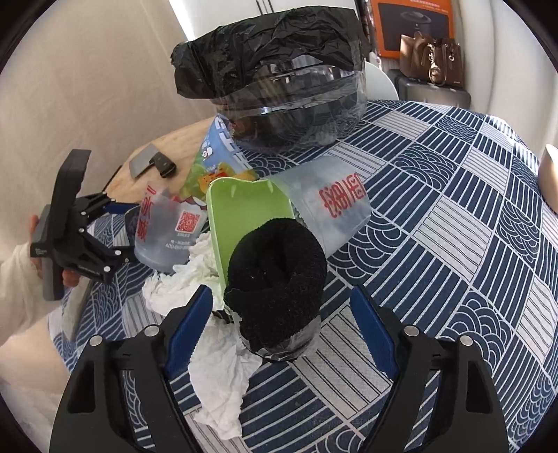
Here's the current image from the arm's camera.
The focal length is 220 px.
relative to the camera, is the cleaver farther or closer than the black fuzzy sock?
farther
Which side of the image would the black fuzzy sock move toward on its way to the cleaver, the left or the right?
left
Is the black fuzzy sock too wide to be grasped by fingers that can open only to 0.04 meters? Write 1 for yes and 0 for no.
1
